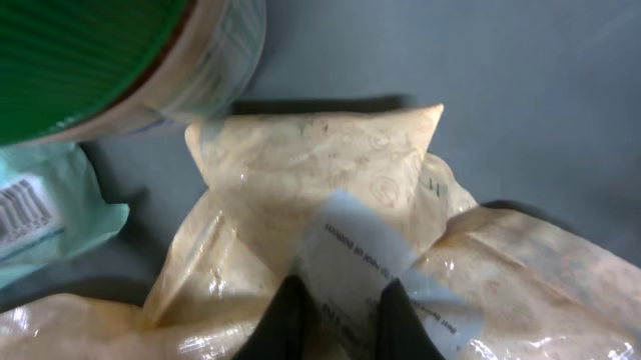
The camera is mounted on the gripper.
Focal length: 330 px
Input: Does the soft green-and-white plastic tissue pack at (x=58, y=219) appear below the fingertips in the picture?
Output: no
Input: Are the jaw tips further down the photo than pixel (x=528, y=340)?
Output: no
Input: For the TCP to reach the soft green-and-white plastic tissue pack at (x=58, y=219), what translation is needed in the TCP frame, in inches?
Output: left by 2.8, up by 0.9, forward by 0.1
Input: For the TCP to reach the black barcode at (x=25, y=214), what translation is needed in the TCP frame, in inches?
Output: left by 3.0, up by 1.1, forward by 0.1
